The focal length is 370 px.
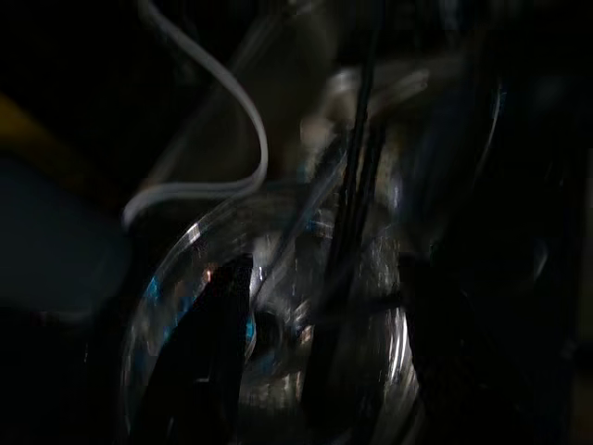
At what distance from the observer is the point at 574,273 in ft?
0.712

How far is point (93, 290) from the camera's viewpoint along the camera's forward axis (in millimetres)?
350

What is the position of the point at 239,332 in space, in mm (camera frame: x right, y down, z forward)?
(-13, 26, 89)

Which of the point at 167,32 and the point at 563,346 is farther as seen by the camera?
the point at 167,32

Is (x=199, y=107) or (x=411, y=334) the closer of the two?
(x=411, y=334)

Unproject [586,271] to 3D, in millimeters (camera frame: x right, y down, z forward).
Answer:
(173, 27, 216)

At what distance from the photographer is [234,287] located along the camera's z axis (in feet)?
0.301

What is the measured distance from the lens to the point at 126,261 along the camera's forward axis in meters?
0.379

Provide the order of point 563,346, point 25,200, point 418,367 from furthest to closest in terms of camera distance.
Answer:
point 25,200, point 563,346, point 418,367

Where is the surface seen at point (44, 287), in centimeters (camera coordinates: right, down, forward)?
(-22.1, 5.6, 32.5)

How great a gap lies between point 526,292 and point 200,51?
49.5cm

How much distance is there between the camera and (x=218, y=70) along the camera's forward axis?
54.1 centimetres

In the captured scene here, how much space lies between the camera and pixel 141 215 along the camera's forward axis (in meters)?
0.441

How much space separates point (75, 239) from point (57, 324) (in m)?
0.103

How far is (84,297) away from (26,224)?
0.277 feet

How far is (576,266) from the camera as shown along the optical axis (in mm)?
219

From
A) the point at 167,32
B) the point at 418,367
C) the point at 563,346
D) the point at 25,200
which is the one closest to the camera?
the point at 418,367

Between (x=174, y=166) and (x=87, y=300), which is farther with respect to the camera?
(x=174, y=166)

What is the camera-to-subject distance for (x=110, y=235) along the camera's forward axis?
1.223 ft

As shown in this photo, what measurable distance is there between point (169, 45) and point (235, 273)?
0.553 metres

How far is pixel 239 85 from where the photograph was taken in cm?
55.6

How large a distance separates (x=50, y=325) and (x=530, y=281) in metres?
0.428

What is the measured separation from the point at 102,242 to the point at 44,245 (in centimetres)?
5.2
